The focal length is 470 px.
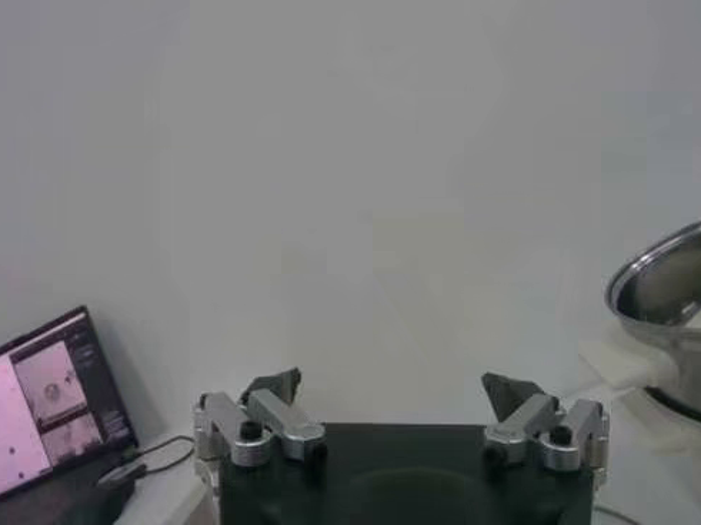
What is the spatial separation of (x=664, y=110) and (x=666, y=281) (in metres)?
0.306

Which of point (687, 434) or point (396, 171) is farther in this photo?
point (396, 171)

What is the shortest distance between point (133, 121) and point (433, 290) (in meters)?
0.553

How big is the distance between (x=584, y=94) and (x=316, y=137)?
0.388 metres

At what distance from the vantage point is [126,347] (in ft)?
2.752

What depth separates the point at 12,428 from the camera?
33.34 inches

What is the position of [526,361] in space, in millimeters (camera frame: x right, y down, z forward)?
(269, 151, 704)

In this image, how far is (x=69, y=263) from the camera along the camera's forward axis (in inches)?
33.05

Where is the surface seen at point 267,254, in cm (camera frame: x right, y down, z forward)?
(-13.2, -1.2, 76.5)

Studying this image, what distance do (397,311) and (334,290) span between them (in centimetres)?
10.5

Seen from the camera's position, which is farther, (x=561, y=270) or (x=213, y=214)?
(x=213, y=214)

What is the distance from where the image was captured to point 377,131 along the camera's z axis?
0.704 meters

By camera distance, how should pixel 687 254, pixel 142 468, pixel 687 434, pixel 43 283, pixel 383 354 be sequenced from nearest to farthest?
pixel 687 434
pixel 687 254
pixel 142 468
pixel 383 354
pixel 43 283

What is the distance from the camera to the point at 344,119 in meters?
0.712

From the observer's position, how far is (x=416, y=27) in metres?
0.672

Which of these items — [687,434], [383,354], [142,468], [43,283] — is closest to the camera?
[687,434]

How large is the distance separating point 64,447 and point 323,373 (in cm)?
46.7

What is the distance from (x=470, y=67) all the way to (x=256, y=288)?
0.469m

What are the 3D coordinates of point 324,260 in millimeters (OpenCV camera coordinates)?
(-39, -3, 748)

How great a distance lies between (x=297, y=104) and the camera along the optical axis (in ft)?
2.370

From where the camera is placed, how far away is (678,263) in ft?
1.479

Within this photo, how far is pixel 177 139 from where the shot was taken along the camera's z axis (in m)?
0.769

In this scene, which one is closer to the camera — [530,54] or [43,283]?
[530,54]
